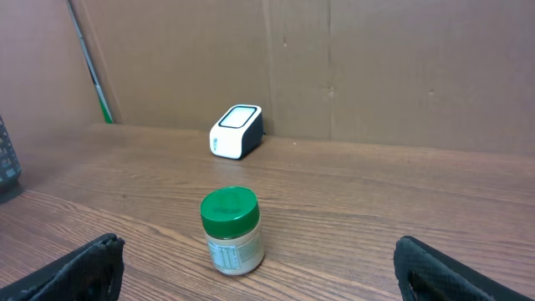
Q1. Check the length of the green-lidded jar @ <229, 206>. (in cm) Roughly is fine.
A1. 10

Q2. In this image, is the small white scanner @ <236, 133> narrower than 5.5cm?
A2. No

Q3. the green-lidded jar @ <229, 206> broader than 8cm
A3. No

